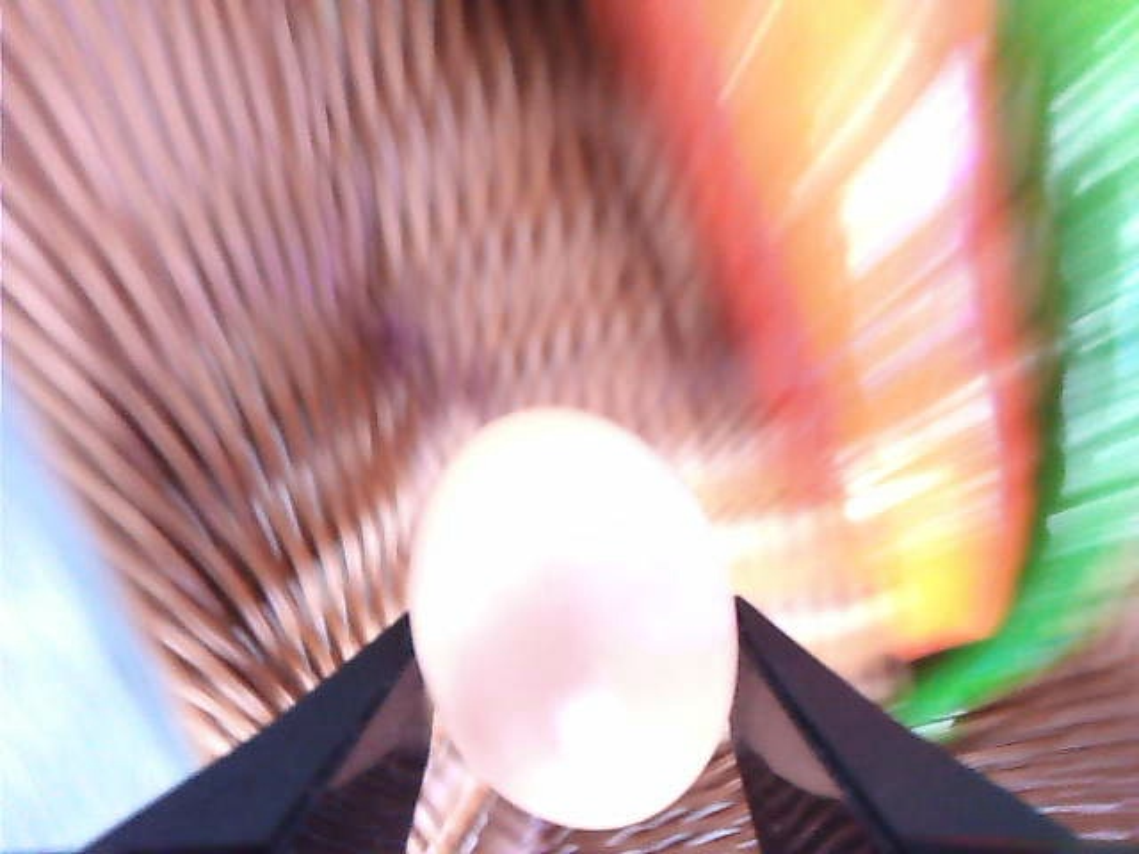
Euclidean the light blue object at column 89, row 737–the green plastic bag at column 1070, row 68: 8 inches
